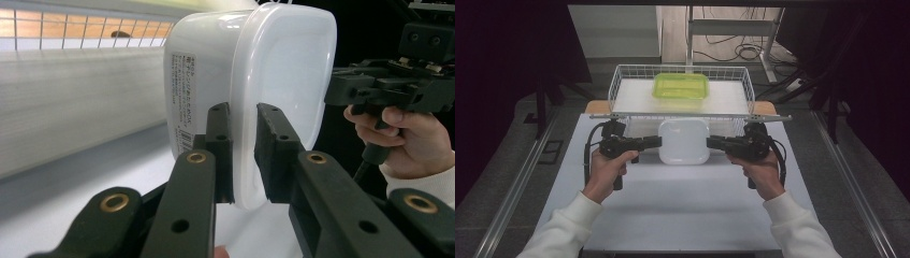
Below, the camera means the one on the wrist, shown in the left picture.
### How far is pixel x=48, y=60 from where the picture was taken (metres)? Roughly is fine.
Around 0.30 m

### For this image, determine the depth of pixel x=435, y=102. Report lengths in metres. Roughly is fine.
Around 0.20 m

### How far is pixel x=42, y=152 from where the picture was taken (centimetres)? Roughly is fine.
Around 24 cm

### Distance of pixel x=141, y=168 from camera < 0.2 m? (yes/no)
No

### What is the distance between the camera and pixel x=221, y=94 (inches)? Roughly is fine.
Around 5 in

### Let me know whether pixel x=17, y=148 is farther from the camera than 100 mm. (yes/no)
Yes

